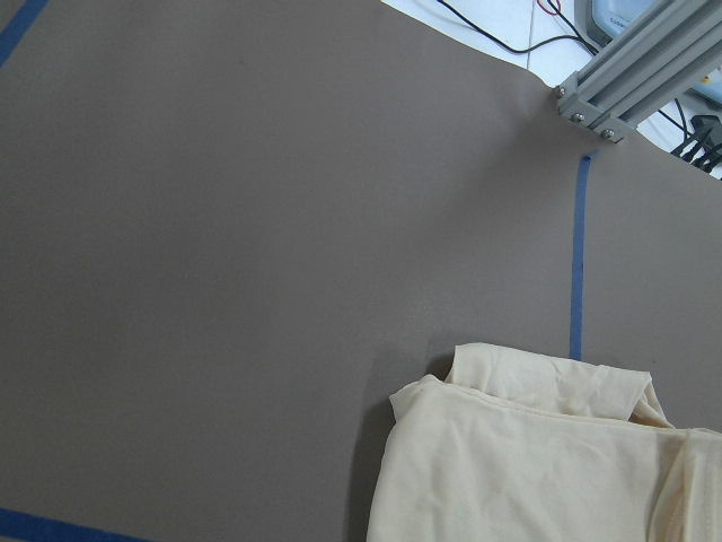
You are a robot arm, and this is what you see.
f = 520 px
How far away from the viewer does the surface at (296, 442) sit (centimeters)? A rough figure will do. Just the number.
27
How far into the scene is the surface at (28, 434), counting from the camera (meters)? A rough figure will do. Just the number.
0.23
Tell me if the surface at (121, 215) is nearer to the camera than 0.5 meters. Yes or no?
yes
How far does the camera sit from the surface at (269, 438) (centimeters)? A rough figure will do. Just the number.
27
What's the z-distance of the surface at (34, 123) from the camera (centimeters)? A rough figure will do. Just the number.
28
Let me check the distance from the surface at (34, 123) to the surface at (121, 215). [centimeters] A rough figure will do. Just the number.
7
